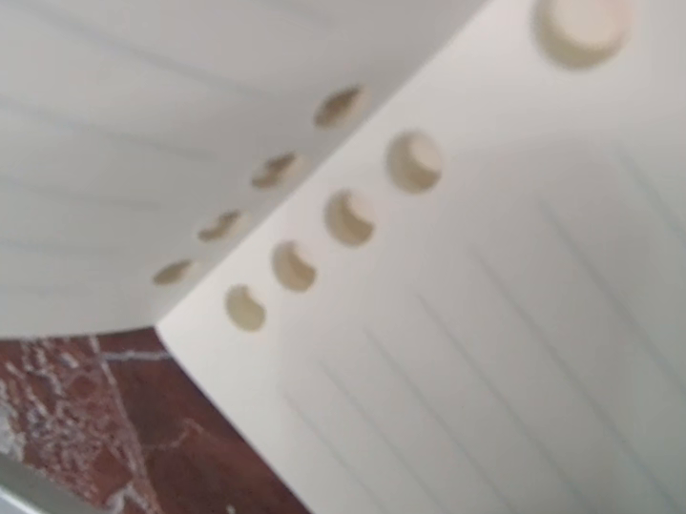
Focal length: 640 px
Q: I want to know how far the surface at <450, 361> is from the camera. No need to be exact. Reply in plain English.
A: The depth is 3 inches.
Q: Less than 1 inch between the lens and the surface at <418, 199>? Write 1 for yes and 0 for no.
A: 0
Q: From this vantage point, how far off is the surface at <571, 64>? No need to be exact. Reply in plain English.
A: Its depth is about 2 inches.
